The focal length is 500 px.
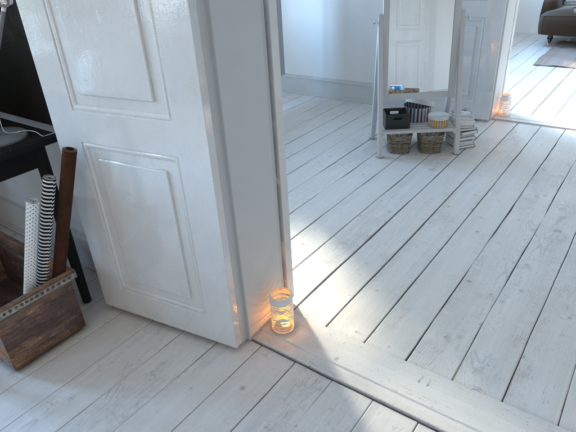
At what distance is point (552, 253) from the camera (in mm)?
2326

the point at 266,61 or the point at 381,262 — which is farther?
the point at 381,262

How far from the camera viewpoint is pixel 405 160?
11.1 ft

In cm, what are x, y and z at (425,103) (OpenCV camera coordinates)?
(95, -84, 345)

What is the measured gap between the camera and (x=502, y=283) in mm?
2153

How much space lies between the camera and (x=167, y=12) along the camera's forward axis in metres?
1.32

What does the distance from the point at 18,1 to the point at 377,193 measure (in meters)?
2.04

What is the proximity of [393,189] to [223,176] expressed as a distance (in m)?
1.66

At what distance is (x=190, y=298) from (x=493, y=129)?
2.92 m

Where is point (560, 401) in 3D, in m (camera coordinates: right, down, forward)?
(0.88, 0.57, 1.61)

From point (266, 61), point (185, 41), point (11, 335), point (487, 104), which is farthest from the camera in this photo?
point (487, 104)

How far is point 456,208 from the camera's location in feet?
9.06

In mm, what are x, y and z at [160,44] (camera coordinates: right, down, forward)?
(-354, -500, 1378)

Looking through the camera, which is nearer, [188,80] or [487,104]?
[188,80]

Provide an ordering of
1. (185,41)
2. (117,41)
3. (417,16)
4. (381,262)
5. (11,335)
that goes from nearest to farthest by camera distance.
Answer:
1. (185,41)
2. (117,41)
3. (11,335)
4. (381,262)
5. (417,16)

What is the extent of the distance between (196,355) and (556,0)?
6446 millimetres

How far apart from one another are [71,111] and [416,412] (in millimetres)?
1501

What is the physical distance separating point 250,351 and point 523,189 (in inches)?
77.2

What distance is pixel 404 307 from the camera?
205 cm

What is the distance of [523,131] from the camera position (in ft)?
12.3

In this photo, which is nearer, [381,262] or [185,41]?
[185,41]

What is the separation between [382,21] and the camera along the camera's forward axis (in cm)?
318

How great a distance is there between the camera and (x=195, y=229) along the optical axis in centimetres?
166
